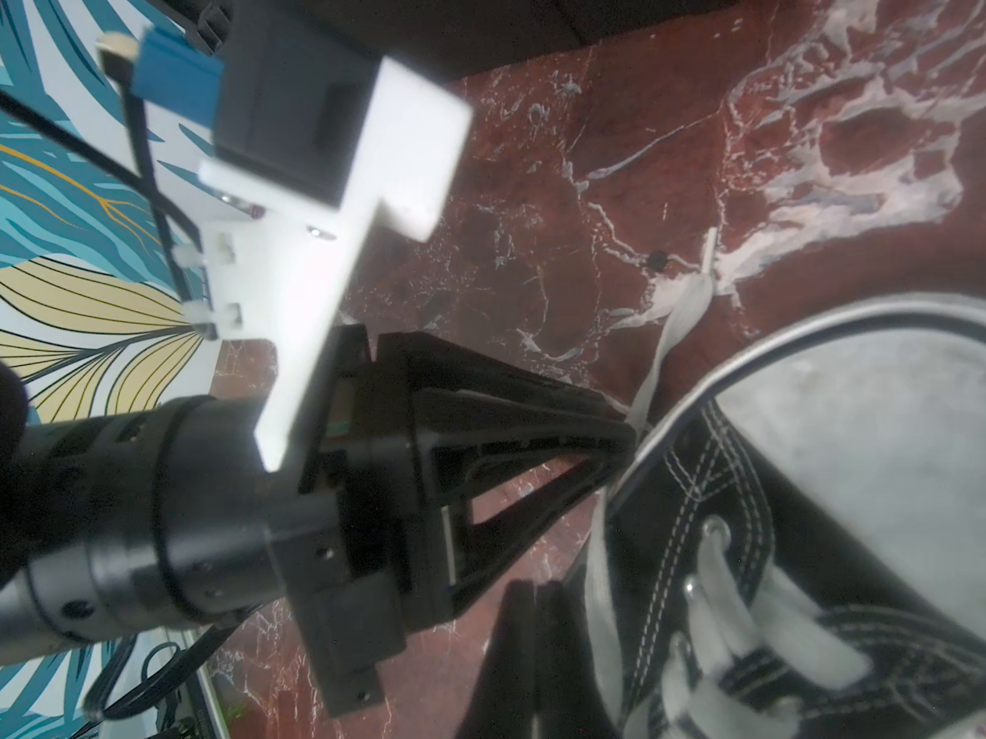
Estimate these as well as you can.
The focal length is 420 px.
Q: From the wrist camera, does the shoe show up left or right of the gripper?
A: right
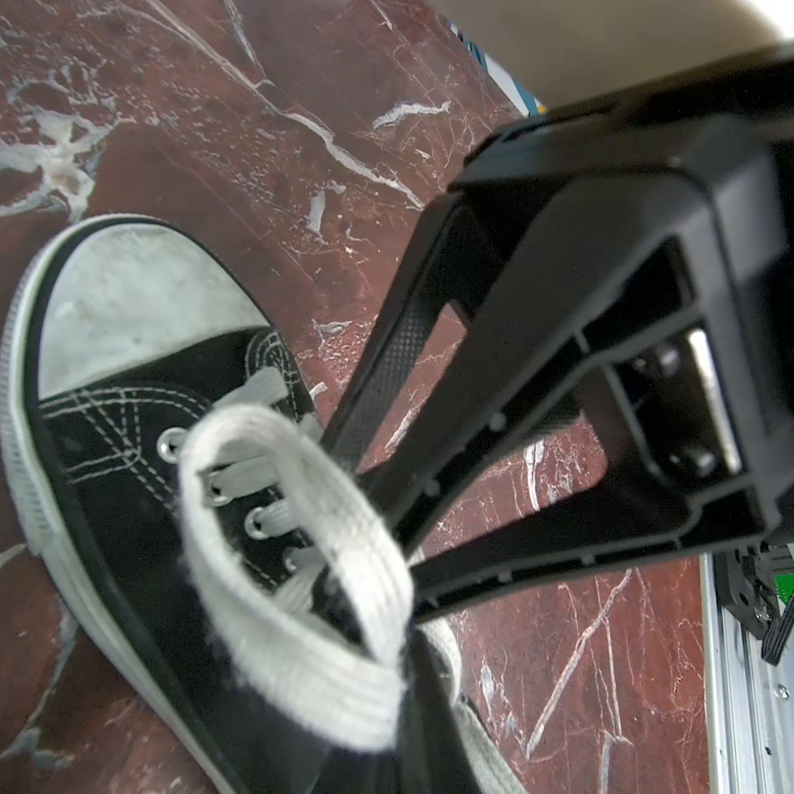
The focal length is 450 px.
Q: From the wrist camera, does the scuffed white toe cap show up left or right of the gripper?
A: left
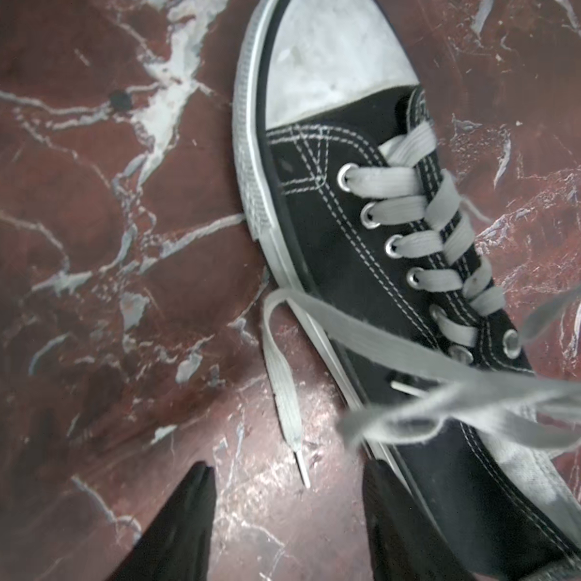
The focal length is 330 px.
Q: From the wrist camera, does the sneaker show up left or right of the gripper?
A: right
